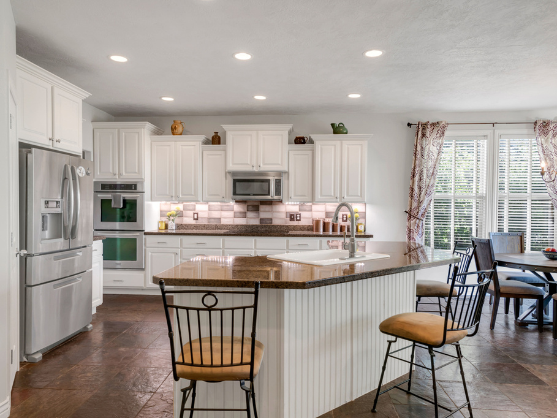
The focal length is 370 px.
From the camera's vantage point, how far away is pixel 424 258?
259cm

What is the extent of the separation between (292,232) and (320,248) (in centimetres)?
54

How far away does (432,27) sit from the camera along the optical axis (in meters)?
2.81

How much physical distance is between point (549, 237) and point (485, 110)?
6.74ft

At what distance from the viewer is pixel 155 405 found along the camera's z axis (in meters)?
2.38

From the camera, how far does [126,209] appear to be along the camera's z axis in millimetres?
5292

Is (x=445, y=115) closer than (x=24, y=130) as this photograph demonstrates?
No

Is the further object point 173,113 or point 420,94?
point 173,113

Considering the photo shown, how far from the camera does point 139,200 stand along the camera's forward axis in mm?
5305

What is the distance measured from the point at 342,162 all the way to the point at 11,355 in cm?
428

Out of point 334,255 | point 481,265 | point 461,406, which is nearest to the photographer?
point 461,406

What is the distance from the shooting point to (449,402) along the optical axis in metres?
2.46

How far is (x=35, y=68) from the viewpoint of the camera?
9.87ft

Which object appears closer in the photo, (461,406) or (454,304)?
(461,406)

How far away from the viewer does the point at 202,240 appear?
5.23 metres

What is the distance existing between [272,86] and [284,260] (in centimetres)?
252

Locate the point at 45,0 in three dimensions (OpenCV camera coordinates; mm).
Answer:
(-1545, -1383, 2444)

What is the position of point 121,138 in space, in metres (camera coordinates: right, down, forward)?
(-2.25, -1.00, 5.31)

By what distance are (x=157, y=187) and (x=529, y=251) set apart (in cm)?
553

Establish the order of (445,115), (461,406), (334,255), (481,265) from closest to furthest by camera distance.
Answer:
1. (461,406)
2. (334,255)
3. (481,265)
4. (445,115)

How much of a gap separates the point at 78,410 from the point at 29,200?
1631 mm

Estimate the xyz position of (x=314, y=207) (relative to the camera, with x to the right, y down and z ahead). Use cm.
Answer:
(54, -2, 573)

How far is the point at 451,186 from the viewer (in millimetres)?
5670
